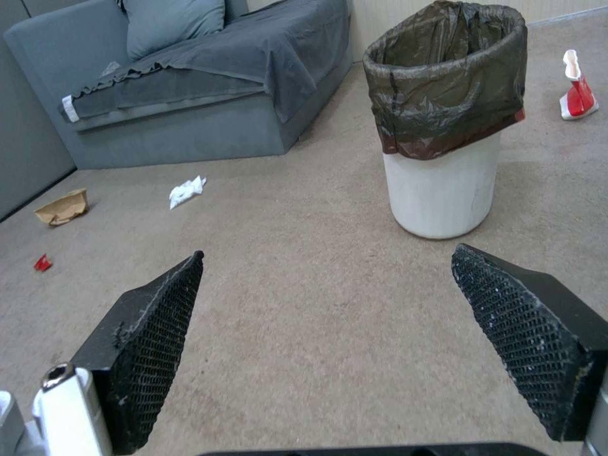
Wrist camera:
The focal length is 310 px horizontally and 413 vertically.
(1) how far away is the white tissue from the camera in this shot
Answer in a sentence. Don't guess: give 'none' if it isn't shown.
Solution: It's roughly 107.7 centimeters from the lens.
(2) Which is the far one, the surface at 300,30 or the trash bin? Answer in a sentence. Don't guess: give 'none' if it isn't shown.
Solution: The surface at 300,30, it's more distant.
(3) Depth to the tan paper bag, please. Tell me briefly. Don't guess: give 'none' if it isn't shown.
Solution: Around 123.2 centimeters.
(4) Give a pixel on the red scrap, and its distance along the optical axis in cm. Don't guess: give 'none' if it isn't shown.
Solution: 42,261, 101.4 centimeters
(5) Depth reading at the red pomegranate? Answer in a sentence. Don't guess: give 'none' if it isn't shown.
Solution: none
